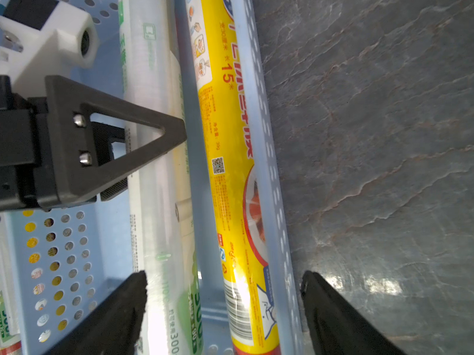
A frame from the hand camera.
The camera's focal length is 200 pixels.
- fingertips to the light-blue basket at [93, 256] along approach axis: 11.4 centimeters.
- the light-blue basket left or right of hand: Left.
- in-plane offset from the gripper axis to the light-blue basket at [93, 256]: Left 16.0 centimeters, down 10.9 centimeters.
